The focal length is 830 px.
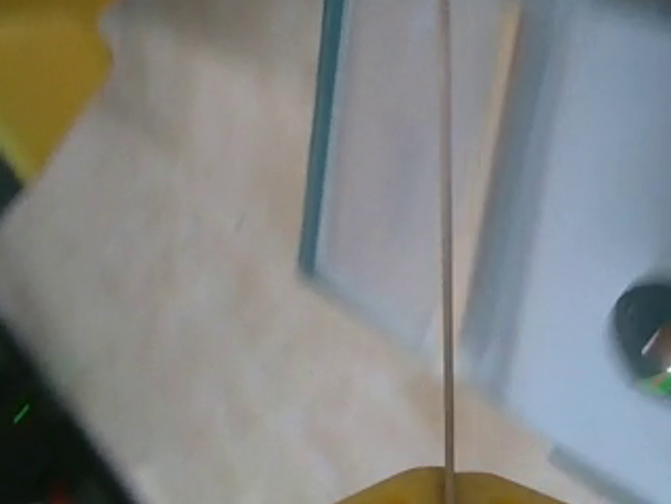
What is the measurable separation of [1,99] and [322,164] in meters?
0.087

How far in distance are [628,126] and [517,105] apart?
30mm

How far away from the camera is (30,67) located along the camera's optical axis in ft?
0.658

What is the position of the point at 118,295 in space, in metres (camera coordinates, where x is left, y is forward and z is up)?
(0.098, 0.396, -0.020)

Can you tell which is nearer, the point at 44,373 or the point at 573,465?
the point at 573,465

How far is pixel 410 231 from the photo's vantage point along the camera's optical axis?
0.211m

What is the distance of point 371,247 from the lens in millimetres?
229

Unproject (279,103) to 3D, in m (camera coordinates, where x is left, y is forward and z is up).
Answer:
(0.017, 0.260, 0.047)

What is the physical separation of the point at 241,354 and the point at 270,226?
0.057 meters

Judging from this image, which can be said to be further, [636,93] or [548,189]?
[548,189]

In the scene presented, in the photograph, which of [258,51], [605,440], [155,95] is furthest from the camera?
[155,95]

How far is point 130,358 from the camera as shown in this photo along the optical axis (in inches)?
15.64

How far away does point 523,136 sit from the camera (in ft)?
0.591

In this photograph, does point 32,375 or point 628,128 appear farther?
point 32,375

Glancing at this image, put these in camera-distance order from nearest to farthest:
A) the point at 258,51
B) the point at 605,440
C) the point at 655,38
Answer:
the point at 655,38 → the point at 605,440 → the point at 258,51

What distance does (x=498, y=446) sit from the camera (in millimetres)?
207

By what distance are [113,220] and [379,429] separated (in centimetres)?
18.8

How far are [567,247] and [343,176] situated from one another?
3.21 inches

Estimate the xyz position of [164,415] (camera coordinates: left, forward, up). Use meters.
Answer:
(0.074, 0.377, -0.071)

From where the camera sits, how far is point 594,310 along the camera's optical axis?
171 millimetres

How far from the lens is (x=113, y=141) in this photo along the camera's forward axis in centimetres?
36.9

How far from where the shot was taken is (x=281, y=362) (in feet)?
0.944

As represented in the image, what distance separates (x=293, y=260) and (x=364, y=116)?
6.3 centimetres
